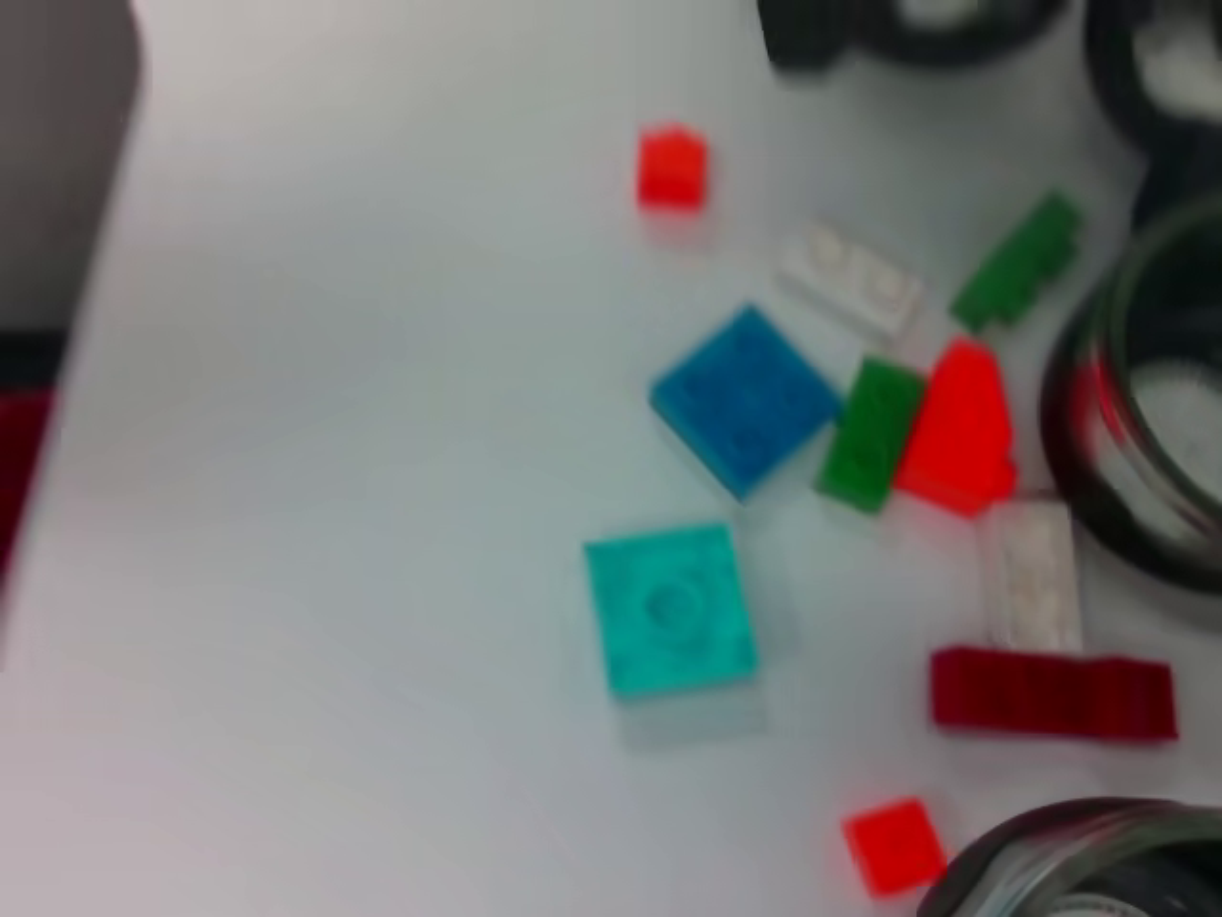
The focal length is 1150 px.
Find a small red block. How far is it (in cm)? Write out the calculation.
Pixel: (892, 839)
Edges: (858, 861), (936, 835)
Span in pixels = √((936 − 858)² + (861 − 835)²) = 82 px
True span ≈ 1.5 cm
Distance from the camera = focal length × true span / span in pixels = 1150 × 1.5 / 82 = 21.0 cm
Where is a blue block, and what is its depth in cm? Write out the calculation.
Pixel: (745, 400)
Edges: (691, 449), (797, 353)
Span in pixels = √((797 − 691)² + (449 − 353)²) = 143 px
True span ≈ 3.0 cm
Distance from the camera = focal length × true span / span in pixels = 1150 × 3.0 / 143 = 24.1 cm
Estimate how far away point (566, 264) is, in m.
0.258
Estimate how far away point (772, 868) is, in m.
0.220
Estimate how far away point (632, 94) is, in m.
0.271
